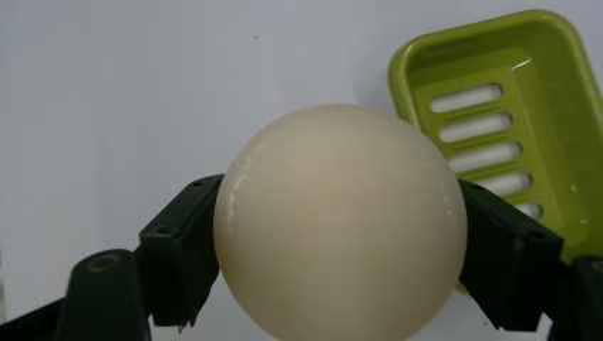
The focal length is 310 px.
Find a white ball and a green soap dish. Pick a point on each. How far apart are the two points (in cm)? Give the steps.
White ball: at (340, 220), depth ≈ 7.1 cm
Green soap dish: at (492, 84), depth ≈ 17.2 cm
Difference in the image plane ≈ 11.6 cm
Depth difference = 17.2 − 7.1 = 10.1 cm
Distance = √(difference in the image plane² + depth difference²) = √(11.6² + 10.1²) = 15.4 cm
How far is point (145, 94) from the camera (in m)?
0.187
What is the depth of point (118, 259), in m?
0.064
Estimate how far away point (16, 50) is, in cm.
19.3
